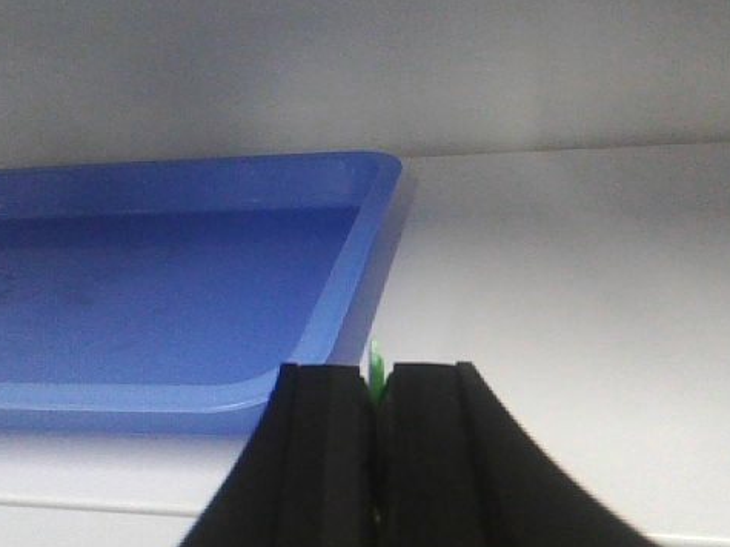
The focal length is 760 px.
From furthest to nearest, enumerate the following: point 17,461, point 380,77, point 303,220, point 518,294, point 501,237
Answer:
1. point 380,77
2. point 303,220
3. point 501,237
4. point 518,294
5. point 17,461

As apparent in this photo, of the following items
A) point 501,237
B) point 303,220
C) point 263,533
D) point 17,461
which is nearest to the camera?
point 263,533

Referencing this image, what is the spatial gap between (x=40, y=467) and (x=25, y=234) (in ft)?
0.820

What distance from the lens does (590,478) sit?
0.809 ft

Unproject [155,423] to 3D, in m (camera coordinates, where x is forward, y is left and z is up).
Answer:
(0.276, 0.074, -0.053)

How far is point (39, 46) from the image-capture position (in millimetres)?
583

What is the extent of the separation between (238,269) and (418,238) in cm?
9.9

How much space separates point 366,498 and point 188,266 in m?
0.347

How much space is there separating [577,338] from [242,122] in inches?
13.65

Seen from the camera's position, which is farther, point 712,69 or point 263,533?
point 712,69

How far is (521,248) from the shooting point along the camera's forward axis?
15.60 inches

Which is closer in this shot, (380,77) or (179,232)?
(179,232)

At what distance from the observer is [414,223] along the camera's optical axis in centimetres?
44.1

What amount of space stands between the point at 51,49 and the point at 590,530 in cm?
60.4

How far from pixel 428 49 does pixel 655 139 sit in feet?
0.553

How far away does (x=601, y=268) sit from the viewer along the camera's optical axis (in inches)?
14.43

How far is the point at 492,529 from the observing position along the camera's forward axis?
0.079 metres

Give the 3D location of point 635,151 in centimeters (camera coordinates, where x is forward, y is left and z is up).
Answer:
(50.4, -18.1, 8.2)

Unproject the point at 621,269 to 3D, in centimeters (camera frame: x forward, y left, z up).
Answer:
(36.4, -12.3, 0.2)

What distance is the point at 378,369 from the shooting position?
0.117 m

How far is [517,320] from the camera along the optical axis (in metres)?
0.334

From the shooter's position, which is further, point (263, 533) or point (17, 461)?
point (17, 461)

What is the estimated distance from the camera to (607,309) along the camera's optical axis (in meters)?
0.334
